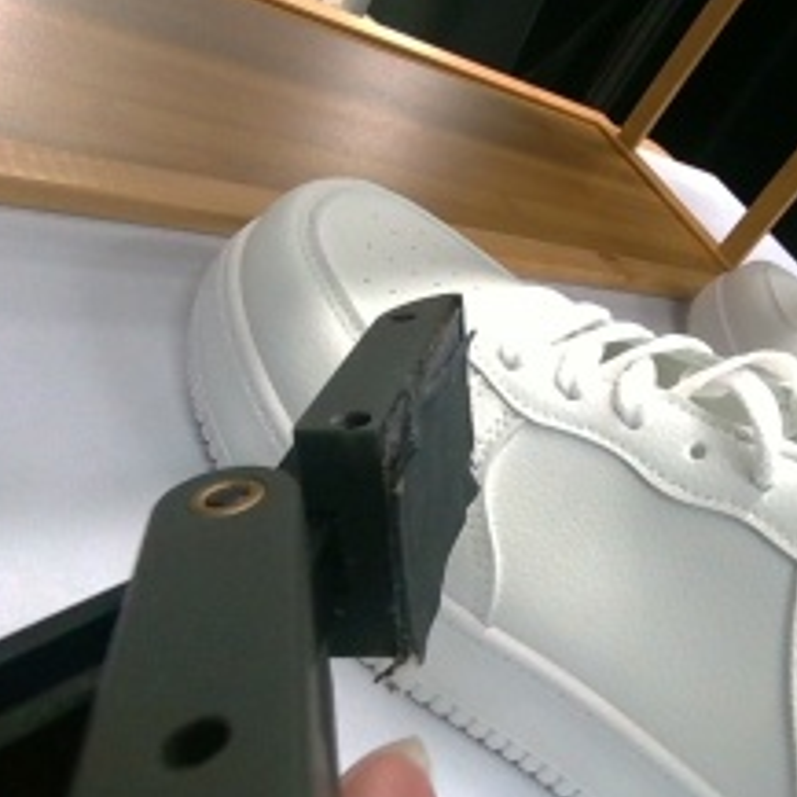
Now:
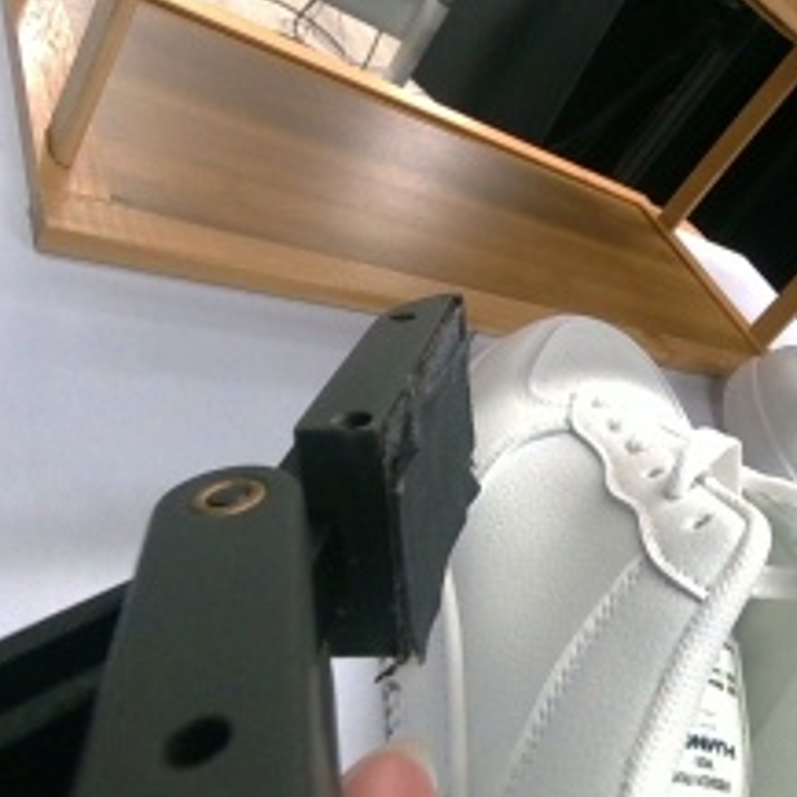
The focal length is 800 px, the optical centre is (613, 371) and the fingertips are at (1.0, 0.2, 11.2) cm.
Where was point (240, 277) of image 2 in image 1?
[110, 206]
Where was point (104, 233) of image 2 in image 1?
out of view
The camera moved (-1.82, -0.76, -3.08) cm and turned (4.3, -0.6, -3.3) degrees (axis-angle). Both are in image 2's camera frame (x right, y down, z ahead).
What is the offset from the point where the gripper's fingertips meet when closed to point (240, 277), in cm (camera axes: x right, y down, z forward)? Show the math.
Match in image 1: (110, 206)
Lens distortion: small
Corrected for the turn = (110, 206) rotated by (-4.3, 0.6, 3.3) degrees = (137, 241)
Shift in x = 137 - 240 = -103 px
Pixels from centre = 137 - 613 = -476 px
Depth = (focal length * move right - pixels from centre * move ahead) / shift = (800 * (-1.82) - (-476) * (-3.08)) / (-103) = (-1456 - 1466.08) / (-103) = -2922.08 / (-103) = 28.4 cm
Right of the camera = (x - centre x) * depth / focal length = (240 - 613) * 28.4 / 800 = -13.2 cm
Down from the camera = (y - centre y) * depth / focal length = (277 - 371) * 28.4 / 800 = -3.3 cm
Offset = (right, down, depth) - fingertips = (-13.2, -3.3, 28.4) - (1.0, 0.2, 11.2) = (-14.2, -3.5, 17.2) cm
Between the fingers? no
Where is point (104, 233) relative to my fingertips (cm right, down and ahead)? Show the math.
Match in image 1: out of view, so can't triangulate
Depth: about 24.4 cm
Right of the camera: about -15.7 cm
Down from the camera: about -4.3 cm
Offset = (right, down, depth) - fingertips = (-15.7, -4.3, 24.4) - (1.0, 0.2, 11.2) = (-16.7, -4.5, 13.2) cm
Between the fingers? no
